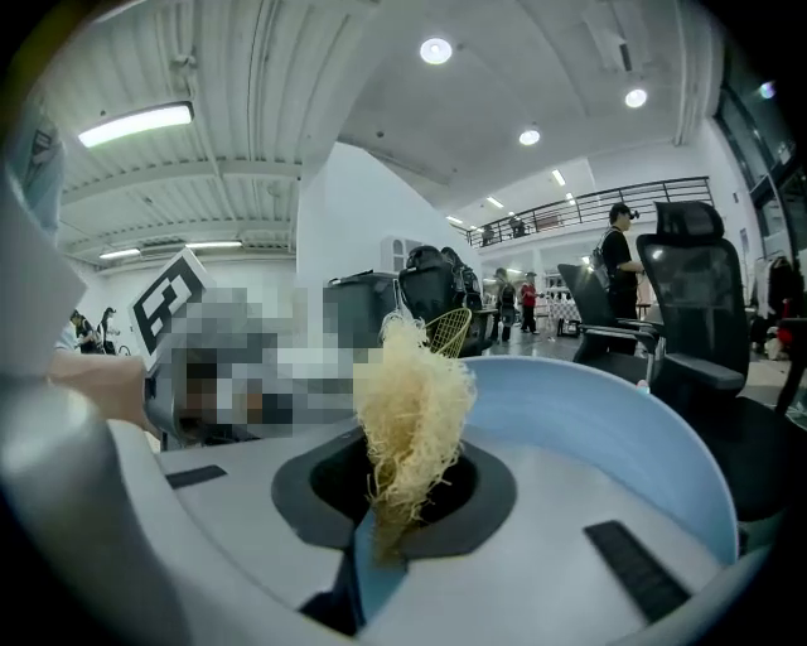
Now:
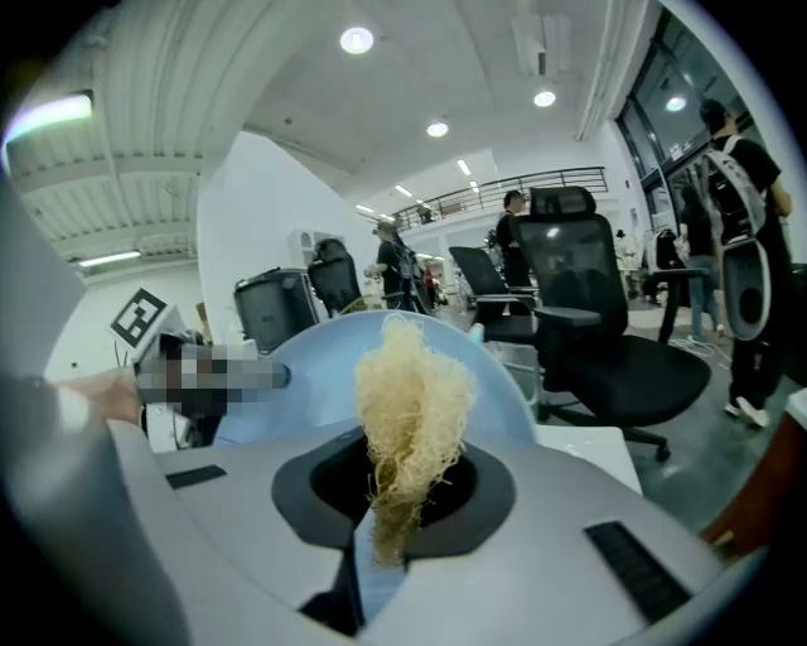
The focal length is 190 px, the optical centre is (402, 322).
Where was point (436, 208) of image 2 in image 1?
[531, 221]
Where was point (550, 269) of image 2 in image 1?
[676, 302]
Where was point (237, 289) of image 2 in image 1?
[329, 287]
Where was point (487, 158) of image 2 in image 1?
[583, 168]
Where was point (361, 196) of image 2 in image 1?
[453, 207]
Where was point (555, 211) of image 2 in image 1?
[680, 231]
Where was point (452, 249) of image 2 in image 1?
[560, 266]
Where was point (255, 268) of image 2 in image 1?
[350, 269]
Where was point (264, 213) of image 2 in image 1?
[359, 219]
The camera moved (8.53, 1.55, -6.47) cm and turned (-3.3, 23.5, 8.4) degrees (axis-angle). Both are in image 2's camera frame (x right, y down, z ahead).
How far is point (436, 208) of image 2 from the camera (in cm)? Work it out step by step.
Match in image 1: (531, 221)
Lens distortion: too large to triangulate
Depth by eye ≈ 547.0 cm
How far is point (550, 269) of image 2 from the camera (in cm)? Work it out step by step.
Match in image 1: (676, 302)
Lens distortion: too large to triangulate
Depth by eye ≈ 62.8 cm
